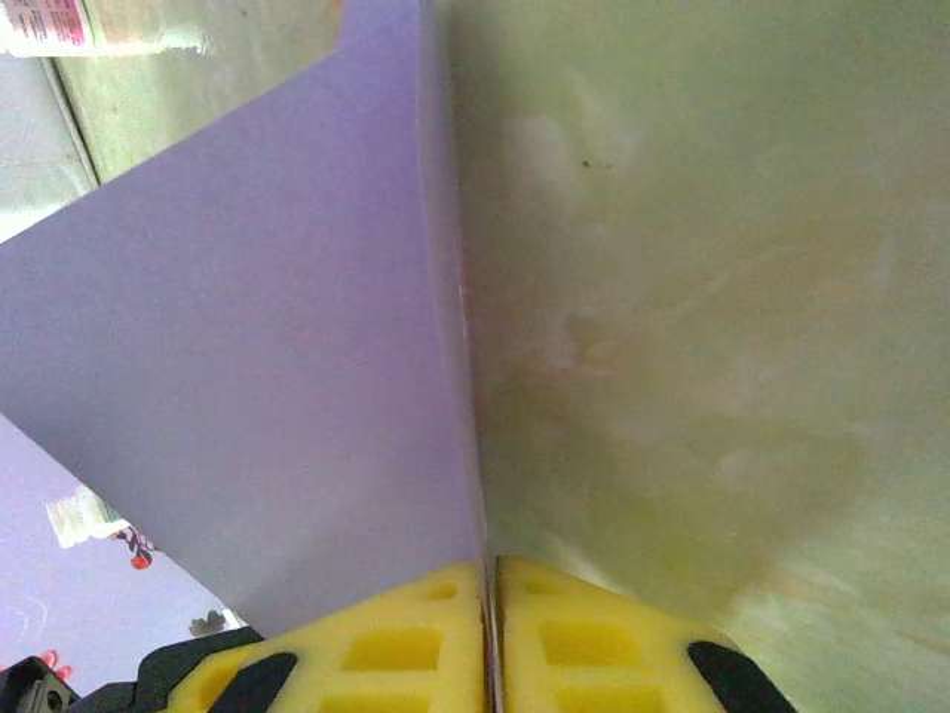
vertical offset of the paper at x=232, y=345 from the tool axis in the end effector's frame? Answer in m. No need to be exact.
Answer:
0.03 m up
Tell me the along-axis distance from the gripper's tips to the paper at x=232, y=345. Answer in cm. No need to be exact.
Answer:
~4 cm
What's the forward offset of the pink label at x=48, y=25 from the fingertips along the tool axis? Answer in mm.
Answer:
~228 mm
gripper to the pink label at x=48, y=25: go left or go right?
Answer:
left
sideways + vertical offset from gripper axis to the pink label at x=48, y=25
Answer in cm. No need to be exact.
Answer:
20 cm to the left; 10 cm up
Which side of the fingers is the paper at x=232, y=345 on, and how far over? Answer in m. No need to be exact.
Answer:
0.05 m to the left
